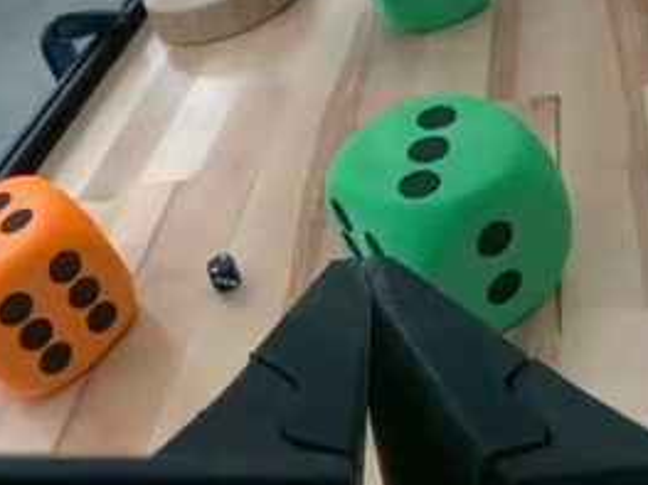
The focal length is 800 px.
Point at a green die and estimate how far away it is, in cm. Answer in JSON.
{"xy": [447, 200], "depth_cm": 30.1}
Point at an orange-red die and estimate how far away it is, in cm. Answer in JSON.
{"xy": [20, 276], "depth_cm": 36.3}
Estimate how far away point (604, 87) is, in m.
0.45
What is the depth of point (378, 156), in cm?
33.5
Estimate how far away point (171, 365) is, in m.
0.39
